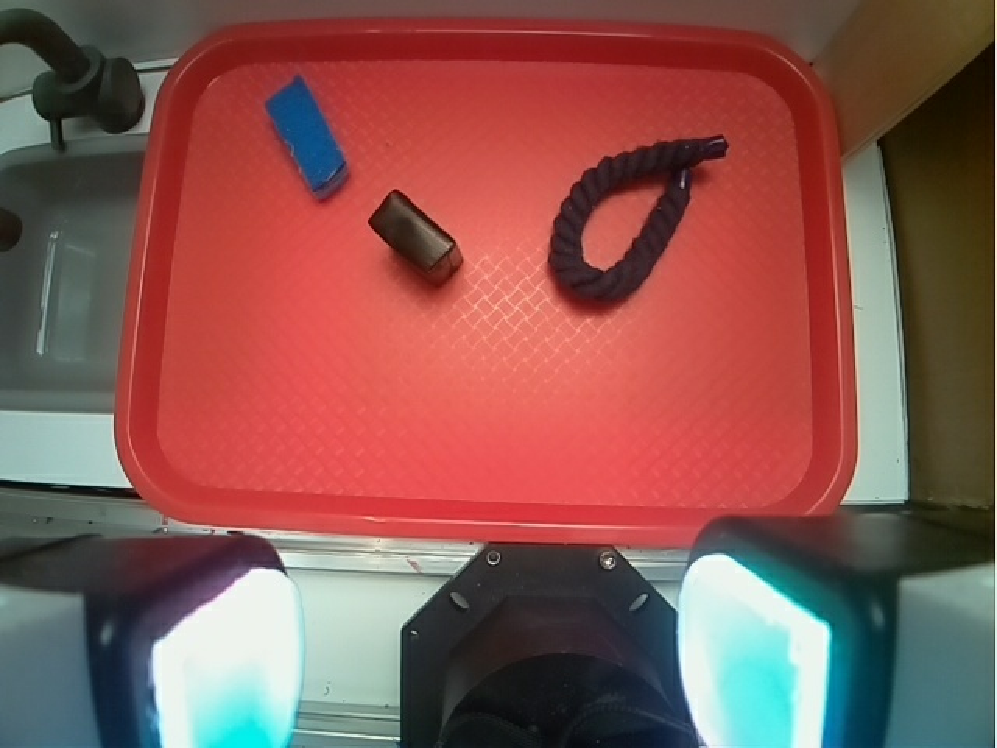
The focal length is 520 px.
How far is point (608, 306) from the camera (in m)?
0.295
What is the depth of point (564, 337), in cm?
29.4
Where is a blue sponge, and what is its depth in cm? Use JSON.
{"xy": [292, 108], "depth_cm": 29.9}
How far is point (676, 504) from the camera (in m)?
0.285
